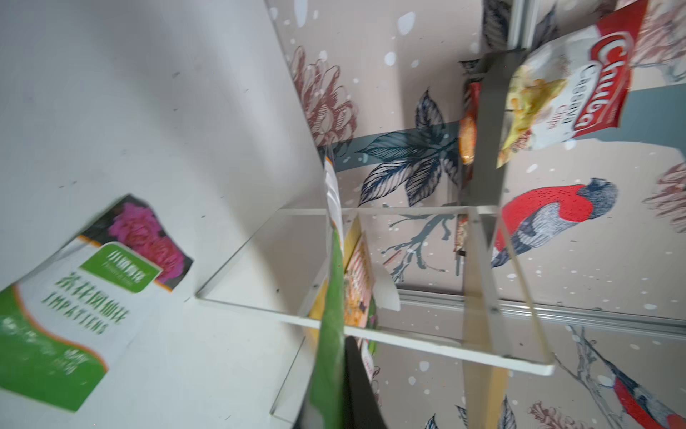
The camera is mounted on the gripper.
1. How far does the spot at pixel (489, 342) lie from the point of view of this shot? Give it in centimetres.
20.7
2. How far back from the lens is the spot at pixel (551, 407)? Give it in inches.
26.1
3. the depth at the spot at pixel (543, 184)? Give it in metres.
0.575
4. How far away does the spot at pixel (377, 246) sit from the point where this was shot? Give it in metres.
0.902
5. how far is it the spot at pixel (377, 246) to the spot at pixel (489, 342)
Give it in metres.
0.696
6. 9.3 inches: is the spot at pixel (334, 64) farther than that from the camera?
yes
